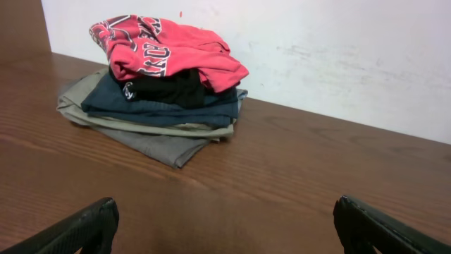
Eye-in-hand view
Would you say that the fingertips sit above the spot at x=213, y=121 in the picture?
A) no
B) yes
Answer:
A
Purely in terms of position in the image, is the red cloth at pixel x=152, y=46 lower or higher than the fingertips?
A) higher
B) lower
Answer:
A
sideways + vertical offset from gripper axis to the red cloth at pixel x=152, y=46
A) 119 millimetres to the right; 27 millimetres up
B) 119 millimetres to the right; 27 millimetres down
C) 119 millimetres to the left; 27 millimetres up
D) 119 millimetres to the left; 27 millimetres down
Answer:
C
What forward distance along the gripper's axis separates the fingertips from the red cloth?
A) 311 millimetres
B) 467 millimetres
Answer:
A
